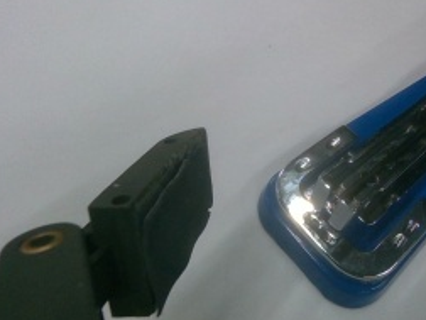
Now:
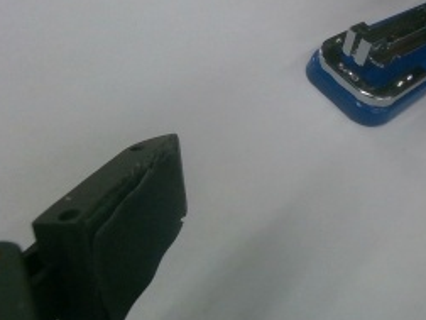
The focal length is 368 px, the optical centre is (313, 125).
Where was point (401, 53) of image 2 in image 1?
[400, 192]
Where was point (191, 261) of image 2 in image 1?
out of view
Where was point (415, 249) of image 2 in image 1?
out of view
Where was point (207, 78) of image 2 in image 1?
hidden
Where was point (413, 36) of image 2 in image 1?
[416, 160]
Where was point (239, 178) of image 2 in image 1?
out of view
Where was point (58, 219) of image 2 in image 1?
on the gripper
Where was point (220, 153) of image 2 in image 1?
out of view
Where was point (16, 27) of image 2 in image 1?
out of view
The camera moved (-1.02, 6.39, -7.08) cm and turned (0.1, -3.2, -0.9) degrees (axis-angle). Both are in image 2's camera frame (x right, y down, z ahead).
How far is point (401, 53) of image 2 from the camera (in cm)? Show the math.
Match in image 1: (400, 192)
Lens distortion: small
Corrected for the turn = (400, 192) rotated by (-0.1, 3.2, 0.9) degrees = (421, 195)
Shift in y = 195 − 53 = 142 px
Pixels from centre = 195 − 125 = 70 px
Depth = (focal length × move down − pixels from centre × move ahead) ÷ shift = (368 × 6.39 − 70 × (-7.08)) ÷ 142 = (2351.52 − (-495.6)) ÷ 142 = 2847.12 ÷ 142 = 20.1 cm
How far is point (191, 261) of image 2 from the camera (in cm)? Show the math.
Match in image 1: out of view, so can't triangulate
Depth by eye ≈ 14.1 cm
